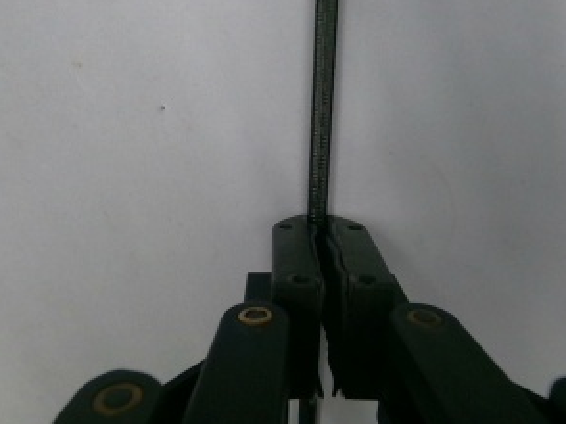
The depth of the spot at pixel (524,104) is 9.9 cm.
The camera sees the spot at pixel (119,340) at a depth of 10.6 cm.
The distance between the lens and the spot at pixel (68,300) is 10.3 cm.
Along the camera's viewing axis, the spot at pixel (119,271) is 10.2 cm out.
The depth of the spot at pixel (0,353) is 10.5 cm.
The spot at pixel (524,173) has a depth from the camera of 10.2 cm.
